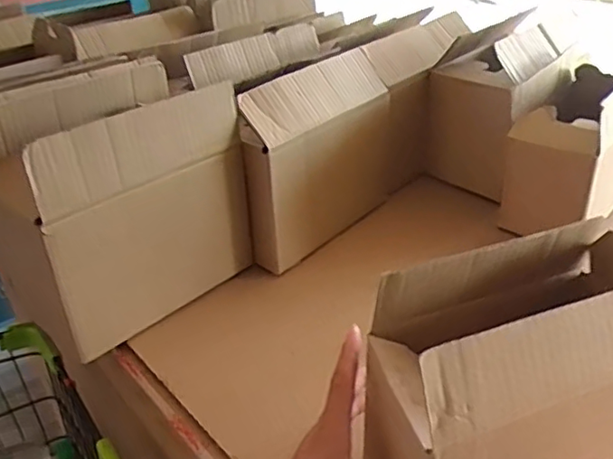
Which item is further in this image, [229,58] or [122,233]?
[229,58]

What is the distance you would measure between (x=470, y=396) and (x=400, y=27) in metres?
0.644

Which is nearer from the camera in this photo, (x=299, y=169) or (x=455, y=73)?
(x=299, y=169)

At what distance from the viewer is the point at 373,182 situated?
31.29 inches

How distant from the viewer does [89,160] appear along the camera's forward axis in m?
0.506

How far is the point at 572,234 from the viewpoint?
0.425m

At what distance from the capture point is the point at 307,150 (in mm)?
666

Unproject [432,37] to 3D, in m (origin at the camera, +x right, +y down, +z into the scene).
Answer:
(0.175, -0.267, 0.811)

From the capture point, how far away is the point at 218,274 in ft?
2.193

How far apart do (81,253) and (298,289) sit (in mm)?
258

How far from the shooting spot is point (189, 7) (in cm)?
107.1

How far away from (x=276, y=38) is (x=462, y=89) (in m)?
0.261

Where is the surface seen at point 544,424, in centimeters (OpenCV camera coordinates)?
(13.8, 11.3, 33.9)

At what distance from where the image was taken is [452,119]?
0.826 meters

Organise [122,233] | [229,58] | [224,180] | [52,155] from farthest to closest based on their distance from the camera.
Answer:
[229,58] > [224,180] > [122,233] > [52,155]

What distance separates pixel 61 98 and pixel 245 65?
0.870 ft

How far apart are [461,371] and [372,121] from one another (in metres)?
0.473

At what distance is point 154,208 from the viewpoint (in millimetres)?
579

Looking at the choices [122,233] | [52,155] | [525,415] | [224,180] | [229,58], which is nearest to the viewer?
[525,415]

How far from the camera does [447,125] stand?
0.836 meters

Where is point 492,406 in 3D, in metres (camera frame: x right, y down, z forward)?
(0.104, 0.099, 0.325)

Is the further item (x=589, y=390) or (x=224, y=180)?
(x=224, y=180)

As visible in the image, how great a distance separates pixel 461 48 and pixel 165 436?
60.1 centimetres
